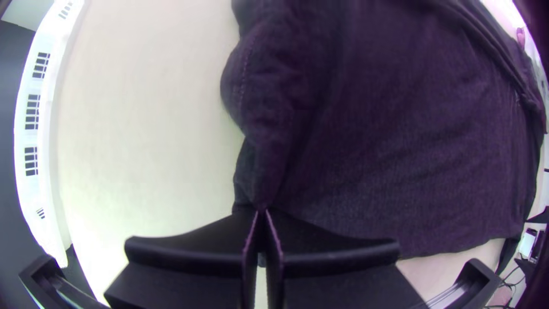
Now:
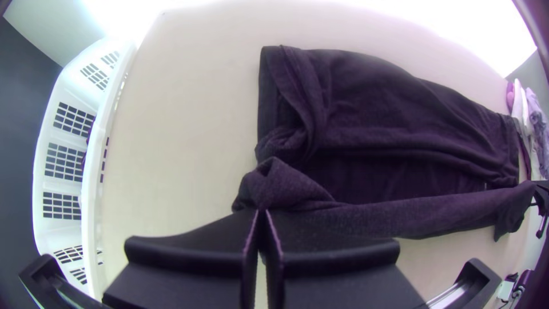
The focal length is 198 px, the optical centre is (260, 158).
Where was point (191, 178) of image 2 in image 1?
[153, 26]
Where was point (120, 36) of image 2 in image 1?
out of view
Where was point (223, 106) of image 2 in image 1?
out of view
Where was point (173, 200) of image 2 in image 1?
[128, 60]
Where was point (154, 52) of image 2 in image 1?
out of view
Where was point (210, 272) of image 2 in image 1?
on the gripper
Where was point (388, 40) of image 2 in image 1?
out of view
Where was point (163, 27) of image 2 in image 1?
out of view
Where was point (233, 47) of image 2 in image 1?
out of view
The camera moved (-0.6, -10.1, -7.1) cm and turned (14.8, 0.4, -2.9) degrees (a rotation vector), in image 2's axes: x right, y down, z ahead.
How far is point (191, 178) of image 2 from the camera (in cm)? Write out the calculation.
Match in image 1: (153, 26)
Lens distortion: too large to triangulate
Depth: about 21.1 cm
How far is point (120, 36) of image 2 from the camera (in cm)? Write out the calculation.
Match in image 1: out of view, so can't triangulate
Depth: about 27.6 cm
